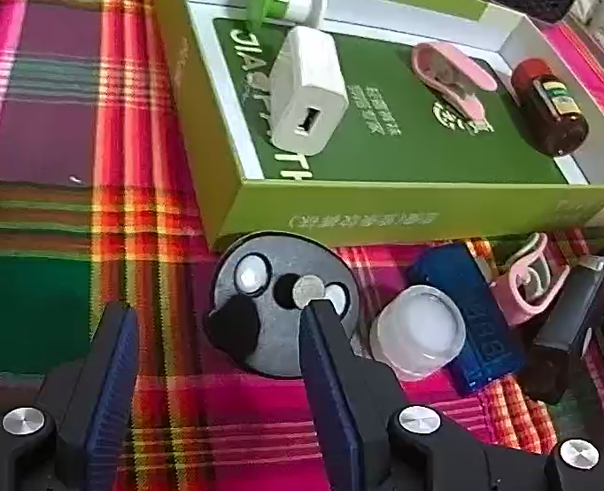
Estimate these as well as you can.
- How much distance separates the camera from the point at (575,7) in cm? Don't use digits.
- Sixty-four centimetres.
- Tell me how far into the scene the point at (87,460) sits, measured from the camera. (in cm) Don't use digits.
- Seven centimetres.
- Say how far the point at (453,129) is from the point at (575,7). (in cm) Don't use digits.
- Fifty-six centimetres.
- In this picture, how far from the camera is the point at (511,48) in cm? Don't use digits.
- Thirty-three centimetres.
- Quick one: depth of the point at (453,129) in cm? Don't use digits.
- Twenty-six centimetres.
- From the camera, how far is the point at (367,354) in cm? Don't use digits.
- Seventeen centimetres.
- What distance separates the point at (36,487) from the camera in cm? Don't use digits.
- Seven centimetres.
